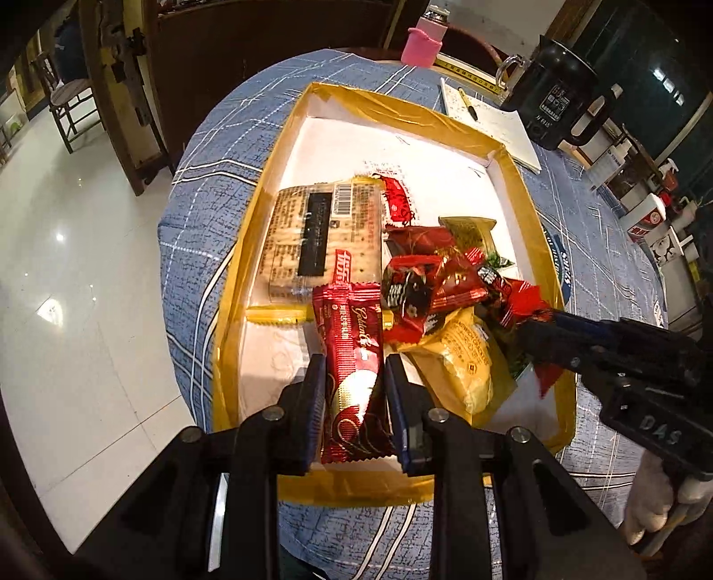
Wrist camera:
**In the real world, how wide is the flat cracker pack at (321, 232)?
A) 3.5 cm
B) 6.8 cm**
B) 6.8 cm

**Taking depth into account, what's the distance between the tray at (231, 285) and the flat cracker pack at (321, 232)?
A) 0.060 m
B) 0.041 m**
A) 0.060 m

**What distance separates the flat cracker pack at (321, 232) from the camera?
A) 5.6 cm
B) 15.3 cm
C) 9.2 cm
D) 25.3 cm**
B) 15.3 cm

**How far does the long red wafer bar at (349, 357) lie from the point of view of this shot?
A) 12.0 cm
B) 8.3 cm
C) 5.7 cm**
A) 12.0 cm

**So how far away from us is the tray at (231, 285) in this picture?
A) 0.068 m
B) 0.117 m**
B) 0.117 m

